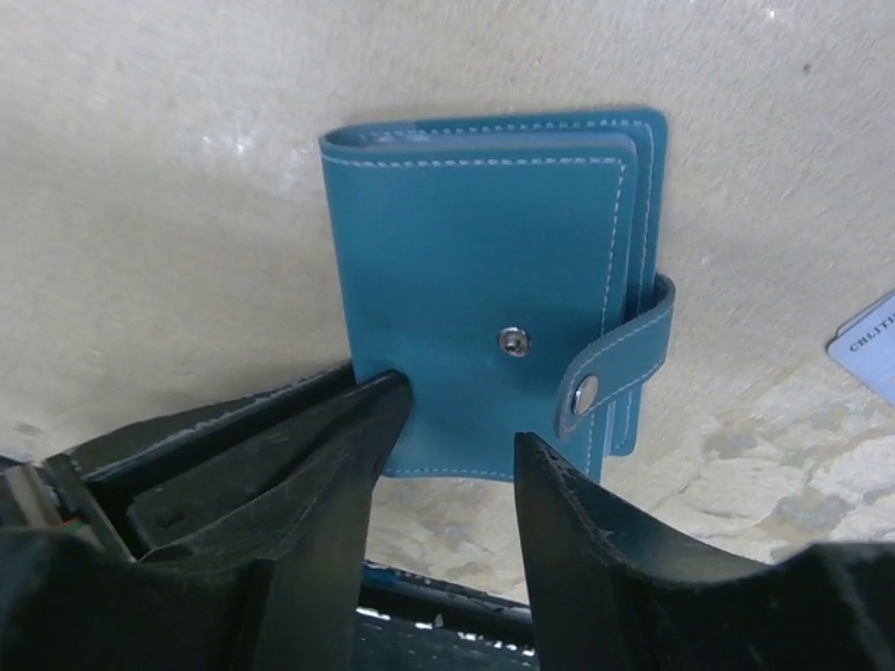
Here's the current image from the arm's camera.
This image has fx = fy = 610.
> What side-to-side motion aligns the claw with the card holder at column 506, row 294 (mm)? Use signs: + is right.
+16
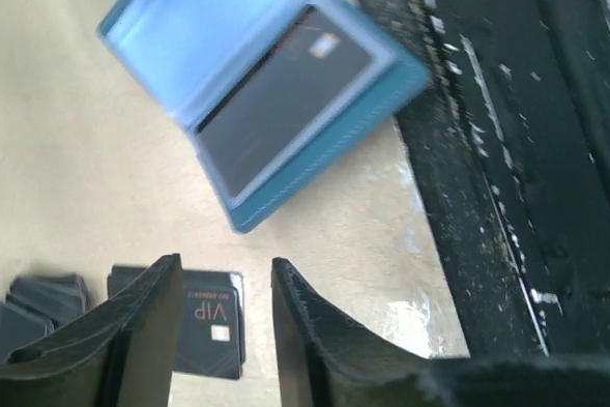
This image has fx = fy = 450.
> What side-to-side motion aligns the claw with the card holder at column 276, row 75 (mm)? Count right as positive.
+21
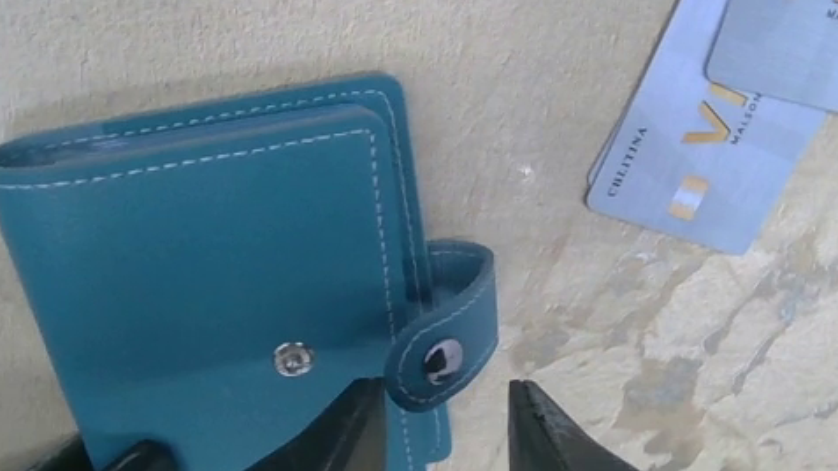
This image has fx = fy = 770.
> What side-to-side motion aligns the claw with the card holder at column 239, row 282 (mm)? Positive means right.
-41
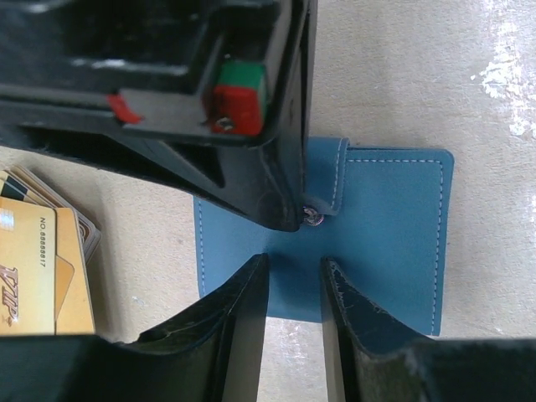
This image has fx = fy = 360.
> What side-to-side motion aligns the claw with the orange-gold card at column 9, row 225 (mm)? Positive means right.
-139
